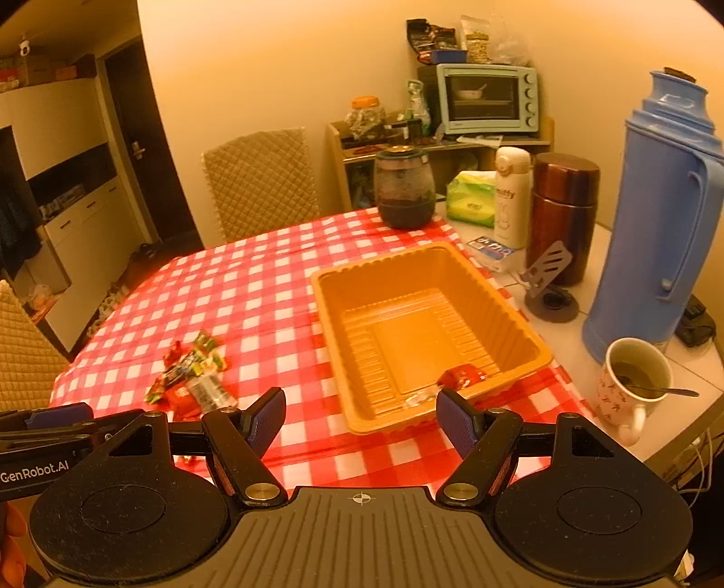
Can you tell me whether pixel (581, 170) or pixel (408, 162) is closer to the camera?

pixel (581, 170)

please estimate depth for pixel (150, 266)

~2.541 meters

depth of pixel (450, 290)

~0.477 meters

